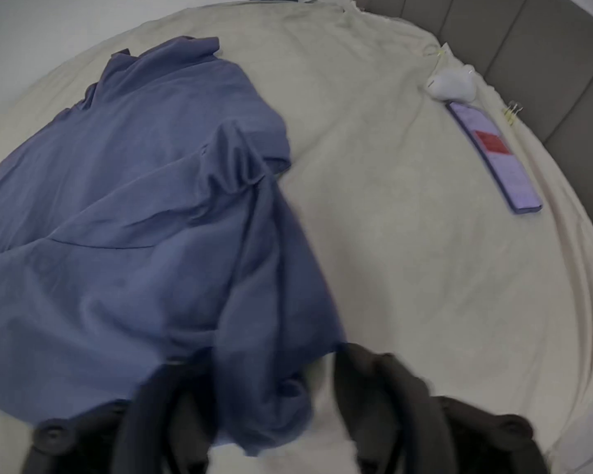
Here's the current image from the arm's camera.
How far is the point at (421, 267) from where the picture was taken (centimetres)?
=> About 13.7 cm
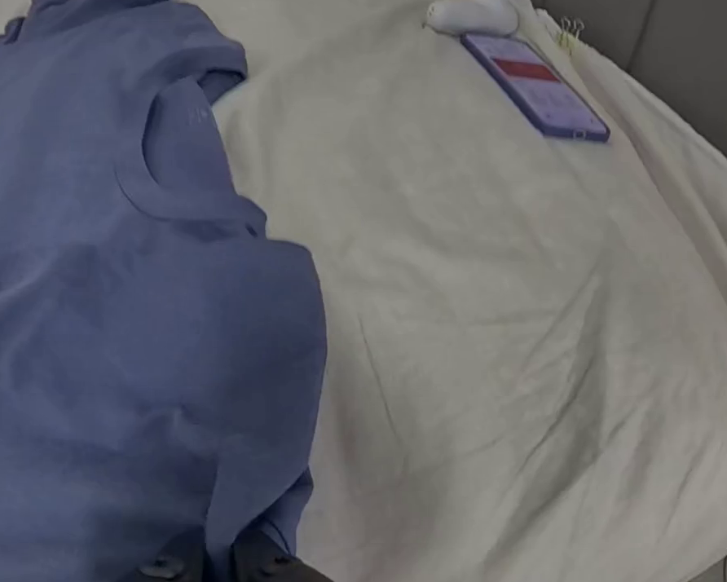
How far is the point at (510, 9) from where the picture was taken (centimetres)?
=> About 44.6 cm
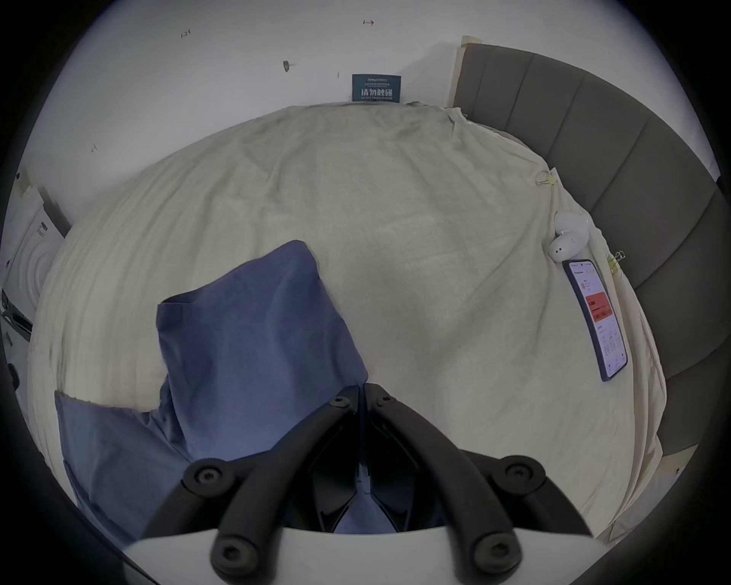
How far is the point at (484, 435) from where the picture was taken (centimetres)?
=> About 12.5 cm
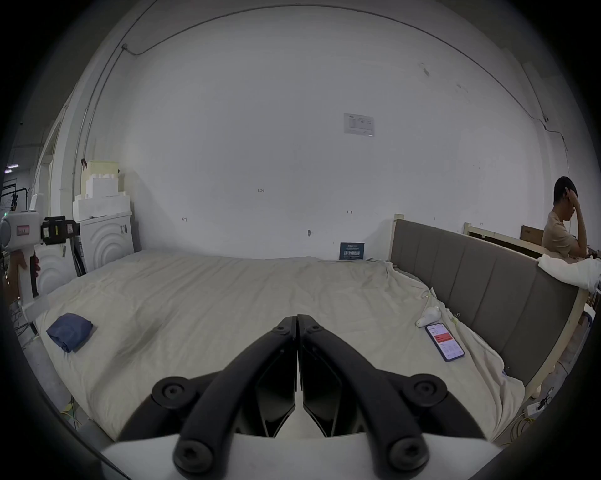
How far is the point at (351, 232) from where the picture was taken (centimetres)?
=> About 124.7 cm
